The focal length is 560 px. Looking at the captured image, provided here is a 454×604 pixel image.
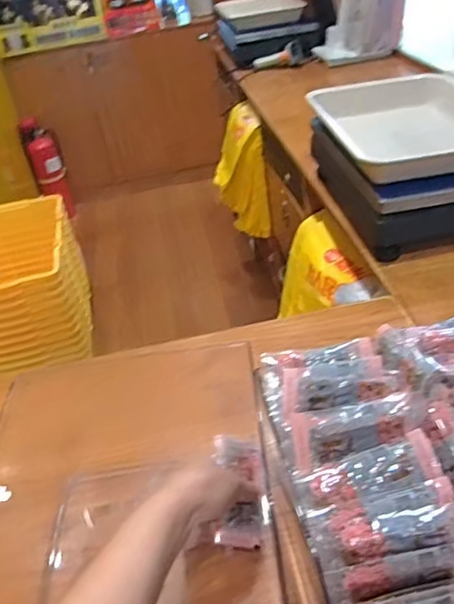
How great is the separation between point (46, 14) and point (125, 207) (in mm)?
886

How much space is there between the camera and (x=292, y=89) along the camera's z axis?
1578mm

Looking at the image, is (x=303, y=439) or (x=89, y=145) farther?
(x=89, y=145)

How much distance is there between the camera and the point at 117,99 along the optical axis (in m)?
2.646

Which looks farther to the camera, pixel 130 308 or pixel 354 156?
pixel 130 308

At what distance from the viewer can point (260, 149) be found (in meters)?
1.578

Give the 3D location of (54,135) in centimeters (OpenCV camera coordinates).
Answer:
(-80.6, -78.0, 263.2)

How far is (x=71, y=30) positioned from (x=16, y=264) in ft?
4.529

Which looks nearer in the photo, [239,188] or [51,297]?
[51,297]

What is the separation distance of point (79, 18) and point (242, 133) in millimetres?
1294

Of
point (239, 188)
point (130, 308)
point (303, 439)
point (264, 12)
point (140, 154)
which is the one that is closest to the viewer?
point (303, 439)

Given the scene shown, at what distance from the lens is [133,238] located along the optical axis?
257.6 cm

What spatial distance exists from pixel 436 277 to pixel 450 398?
1.395ft

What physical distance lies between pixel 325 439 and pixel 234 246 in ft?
6.372

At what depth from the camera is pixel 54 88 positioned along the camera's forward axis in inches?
98.78

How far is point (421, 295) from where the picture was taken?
2.488 ft

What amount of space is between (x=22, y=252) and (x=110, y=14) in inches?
55.57

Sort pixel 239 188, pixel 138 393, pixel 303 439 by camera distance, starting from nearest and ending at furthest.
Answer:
1. pixel 303 439
2. pixel 138 393
3. pixel 239 188

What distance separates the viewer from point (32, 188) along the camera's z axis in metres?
2.576

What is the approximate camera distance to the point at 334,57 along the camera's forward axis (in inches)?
68.11

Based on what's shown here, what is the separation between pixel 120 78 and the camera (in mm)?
2604

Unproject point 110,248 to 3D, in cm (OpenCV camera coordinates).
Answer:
(-51.9, -23.6, 249.4)

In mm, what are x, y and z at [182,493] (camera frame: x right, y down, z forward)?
(-31, 133, 390)
